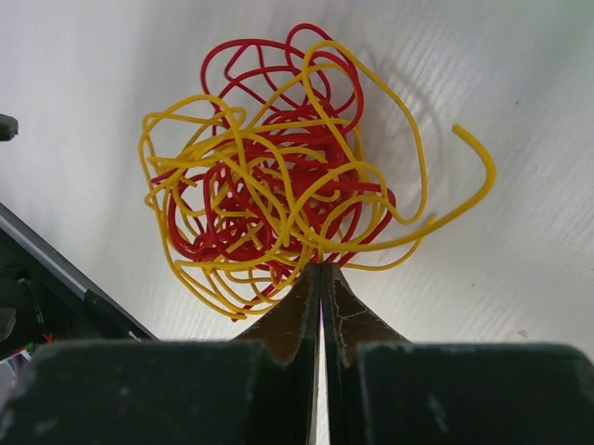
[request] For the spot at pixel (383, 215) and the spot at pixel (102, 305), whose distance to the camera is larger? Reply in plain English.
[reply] The spot at pixel (102, 305) lies farther out.
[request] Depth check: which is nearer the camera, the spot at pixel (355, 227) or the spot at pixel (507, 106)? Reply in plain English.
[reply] The spot at pixel (507, 106), I think.
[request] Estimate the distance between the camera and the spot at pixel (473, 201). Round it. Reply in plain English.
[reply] It's 15cm away.
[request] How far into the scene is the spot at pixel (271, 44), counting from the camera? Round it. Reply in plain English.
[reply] Roughly 17cm.
